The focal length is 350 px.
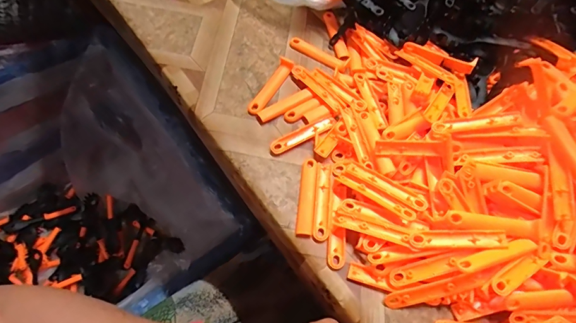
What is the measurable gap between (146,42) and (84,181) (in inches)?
29.47

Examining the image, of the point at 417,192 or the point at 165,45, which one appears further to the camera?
the point at 165,45

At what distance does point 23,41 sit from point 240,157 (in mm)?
701

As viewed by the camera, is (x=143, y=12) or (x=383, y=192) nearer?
(x=383, y=192)

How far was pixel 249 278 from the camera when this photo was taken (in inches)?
17.48

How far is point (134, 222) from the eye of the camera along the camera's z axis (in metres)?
1.02

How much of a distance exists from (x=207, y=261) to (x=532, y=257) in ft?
1.53

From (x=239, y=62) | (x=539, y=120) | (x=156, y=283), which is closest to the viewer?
(x=539, y=120)

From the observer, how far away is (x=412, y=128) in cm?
34.5

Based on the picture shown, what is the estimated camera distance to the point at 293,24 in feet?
1.42

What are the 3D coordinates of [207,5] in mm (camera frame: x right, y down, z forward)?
(-101, -194, 441)

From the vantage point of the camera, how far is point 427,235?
294 mm

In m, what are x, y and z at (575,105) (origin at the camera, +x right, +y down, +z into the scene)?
(0.254, -0.050, 0.313)

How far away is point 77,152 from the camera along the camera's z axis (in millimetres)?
962

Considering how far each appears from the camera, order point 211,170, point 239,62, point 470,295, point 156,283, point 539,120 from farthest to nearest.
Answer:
1. point 211,170
2. point 156,283
3. point 239,62
4. point 539,120
5. point 470,295

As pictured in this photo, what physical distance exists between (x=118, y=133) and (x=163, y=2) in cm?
48.5

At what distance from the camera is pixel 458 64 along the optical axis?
1.252ft

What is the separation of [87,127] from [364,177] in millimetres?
848

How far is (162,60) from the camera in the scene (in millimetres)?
401

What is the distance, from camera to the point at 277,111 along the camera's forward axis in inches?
14.80

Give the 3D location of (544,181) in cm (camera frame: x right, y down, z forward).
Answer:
(21.8, 1.7, 30.1)

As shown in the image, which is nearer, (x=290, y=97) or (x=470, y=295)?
(x=470, y=295)

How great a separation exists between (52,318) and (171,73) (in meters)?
0.26
